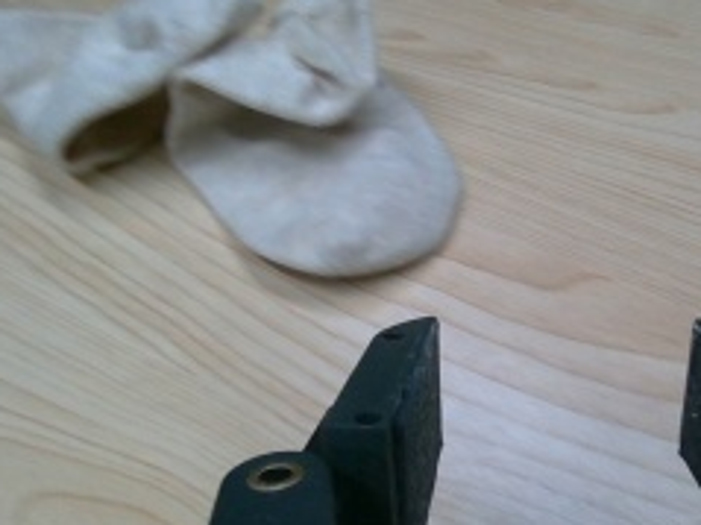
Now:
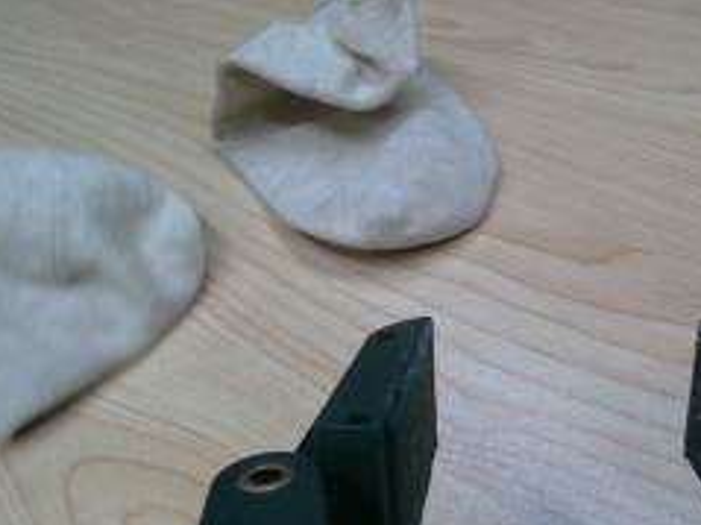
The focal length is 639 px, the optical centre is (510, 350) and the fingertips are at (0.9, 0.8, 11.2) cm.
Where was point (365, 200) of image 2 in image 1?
[326, 226]
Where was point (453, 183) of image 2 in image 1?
[414, 208]
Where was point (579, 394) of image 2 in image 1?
[537, 424]
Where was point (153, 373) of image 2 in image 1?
[108, 403]
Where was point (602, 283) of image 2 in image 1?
[561, 309]
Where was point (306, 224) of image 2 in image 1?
[266, 248]
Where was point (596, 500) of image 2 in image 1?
out of view
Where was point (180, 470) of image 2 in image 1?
[138, 506]
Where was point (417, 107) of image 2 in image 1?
[378, 126]
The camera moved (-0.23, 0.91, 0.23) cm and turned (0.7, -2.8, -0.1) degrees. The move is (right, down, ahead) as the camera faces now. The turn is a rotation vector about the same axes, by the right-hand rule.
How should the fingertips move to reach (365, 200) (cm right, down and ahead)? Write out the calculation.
Same point in image 1: (326, 226)
Lens distortion: small
With the camera's turn undone = (326, 226) rotated by (-0.7, 2.8, 0.1) degrees = (360, 235)
Shift in y = 235 - 200 = 35 px
Pixels from centre = 235 - 350 = -115 px
Depth = (focal length * move down - pixels from centre * move ahead) / shift = (639 * 0.91 - (-115) * 0.23) / 35 = (581.49 - (-26.45)) / 35 = 607.94 / 35 = 17.4 cm
Right of the camera = (x - centre x) * depth / focal length = (365 - 510) * 17.4 / 639 = -3.9 cm
Down from the camera = (y - centre y) * depth / focal length = (200 - 350) * 17.4 / 639 = -4.1 cm
From the fingertips = (right, down, depth) - fingertips = (-3.9, -4.1, 17.4) - (0.9, 0.8, 11.2) = (-4.8, -4.9, 6.2) cm
Is that point where the fingertips would close? no
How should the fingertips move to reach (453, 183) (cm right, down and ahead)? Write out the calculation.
Same point in image 1: (414, 208)
Lens distortion: small
With the camera's turn undone = (414, 208) rotated by (-0.7, 2.8, 0.1) degrees = (446, 217)
Shift in y = 217 - 183 = 34 px
Pixels from centre = 217 - 350 = -133 px
Depth = (focal length * move down - pixels from centre * move ahead) / shift = (639 * 0.91 - (-133) * 0.23) / 34 = (581.49 - (-30.59)) / 34 = 612.08 / 34 = 18.0 cm
Right of the camera = (x - centre x) * depth / focal length = (453 - 510) * 18.0 / 639 = -1.6 cm
Down from the camera = (y - centre y) * depth / focal length = (183 - 350) * 18.0 / 639 = -4.7 cm
From the fingertips = (right, down, depth) - fingertips = (-1.6, -4.7, 18.0) - (0.9, 0.8, 11.2) = (-2.5, -5.5, 6.8) cm
Is that point where the fingertips would close? no
